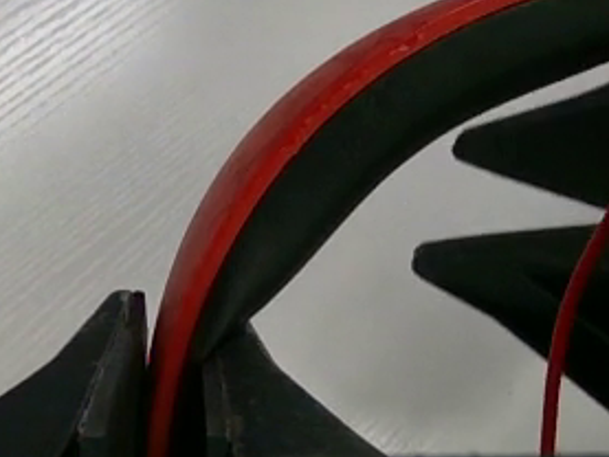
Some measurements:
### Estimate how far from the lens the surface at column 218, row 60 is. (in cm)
39.9 centimeters

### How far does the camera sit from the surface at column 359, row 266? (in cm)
41.3 centimeters

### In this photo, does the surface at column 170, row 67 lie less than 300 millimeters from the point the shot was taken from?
no

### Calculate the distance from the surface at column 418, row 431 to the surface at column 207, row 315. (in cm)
31.9 centimeters

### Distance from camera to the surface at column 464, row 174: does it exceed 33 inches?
no

